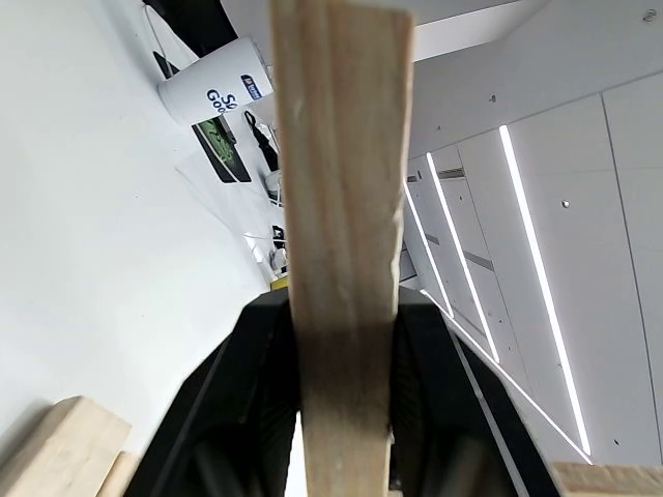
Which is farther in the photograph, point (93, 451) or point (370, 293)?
point (93, 451)

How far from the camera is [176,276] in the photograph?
311mm

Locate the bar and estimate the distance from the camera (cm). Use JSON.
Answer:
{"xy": [342, 186], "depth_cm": 6.2}

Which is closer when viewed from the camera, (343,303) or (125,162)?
(343,303)

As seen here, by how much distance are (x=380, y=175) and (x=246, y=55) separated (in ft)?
1.712

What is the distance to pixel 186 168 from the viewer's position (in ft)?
1.487

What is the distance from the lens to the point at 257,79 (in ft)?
1.578

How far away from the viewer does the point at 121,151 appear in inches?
12.19

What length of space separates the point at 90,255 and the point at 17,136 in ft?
0.282

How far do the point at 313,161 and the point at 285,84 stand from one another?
0.045 ft

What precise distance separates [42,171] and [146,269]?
9.6 cm

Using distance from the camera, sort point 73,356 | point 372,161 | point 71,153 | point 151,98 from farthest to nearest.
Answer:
point 151,98, point 71,153, point 73,356, point 372,161

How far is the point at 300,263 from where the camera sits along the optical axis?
0.066 metres

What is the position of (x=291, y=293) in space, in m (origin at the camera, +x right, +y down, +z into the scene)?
(-0.010, 0.005, 0.068)

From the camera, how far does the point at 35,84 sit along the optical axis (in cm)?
23.2

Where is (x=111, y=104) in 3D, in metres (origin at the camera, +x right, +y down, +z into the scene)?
(-0.237, -0.174, 0.326)

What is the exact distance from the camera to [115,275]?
234 millimetres

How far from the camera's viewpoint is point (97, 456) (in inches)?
5.79
